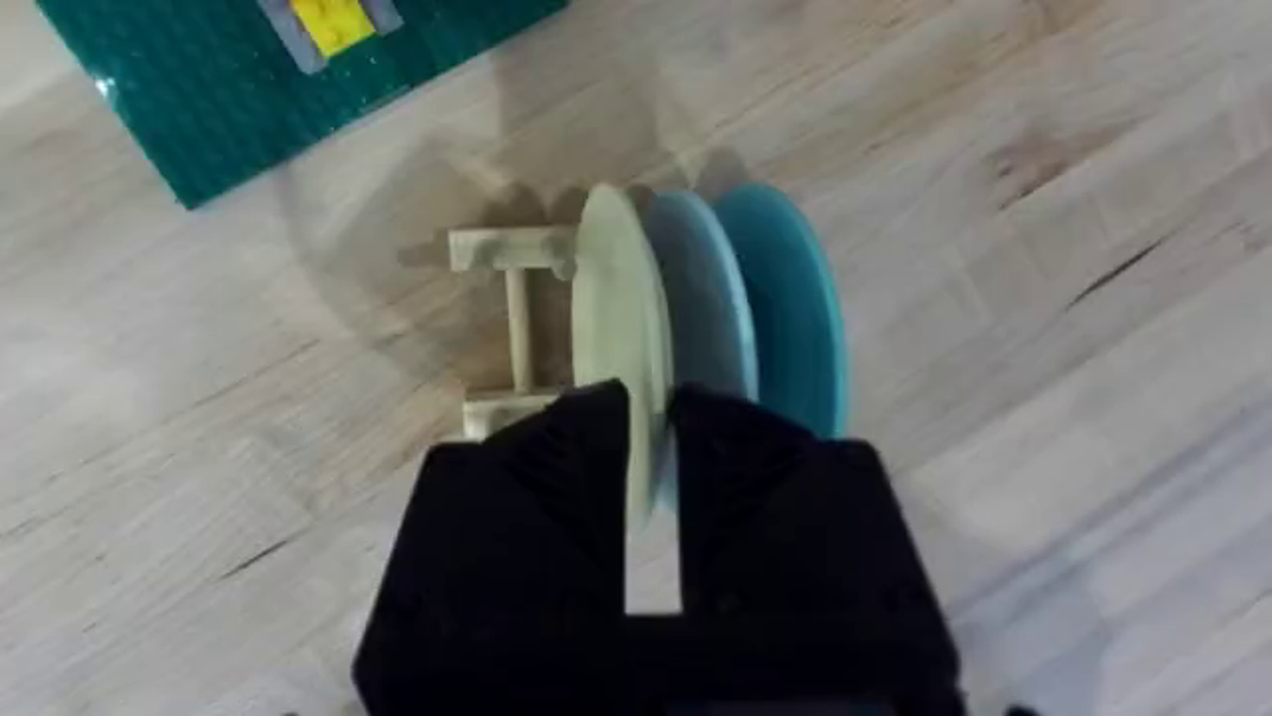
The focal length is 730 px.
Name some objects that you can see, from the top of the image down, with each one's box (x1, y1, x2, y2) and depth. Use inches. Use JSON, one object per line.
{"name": "green baseplate", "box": [38, 0, 568, 209], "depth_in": 10.2}
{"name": "light blue plate", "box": [716, 185, 849, 438], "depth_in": 8.4}

